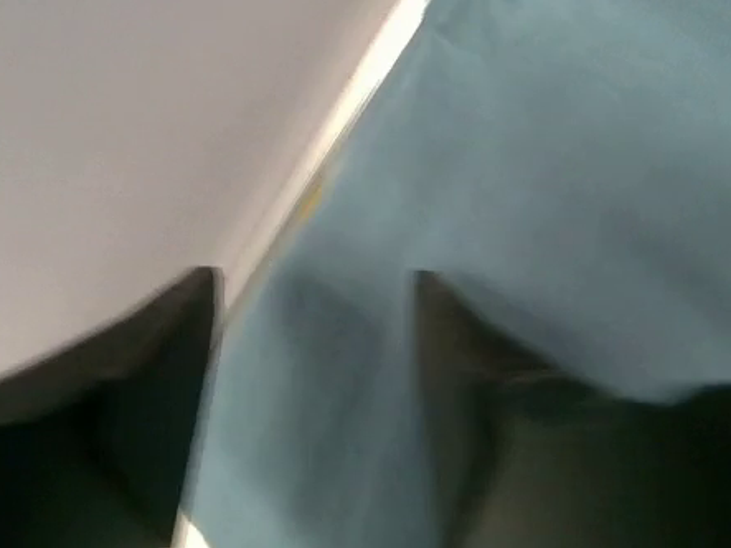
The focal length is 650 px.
Query: Can you tell me the distance from the gripper's fingers to the t-shirt at 613,139? Use cm.
Result: About 9.2 cm
